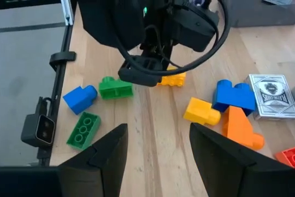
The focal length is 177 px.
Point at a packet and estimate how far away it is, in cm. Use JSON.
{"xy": [274, 97], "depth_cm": 31.5}
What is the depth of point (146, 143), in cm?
30.7
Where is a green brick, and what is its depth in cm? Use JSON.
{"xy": [116, 87], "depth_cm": 33.1}
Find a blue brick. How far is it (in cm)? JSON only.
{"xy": [79, 98], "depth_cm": 32.5}
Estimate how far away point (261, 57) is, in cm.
38.6
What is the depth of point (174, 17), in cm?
20.9
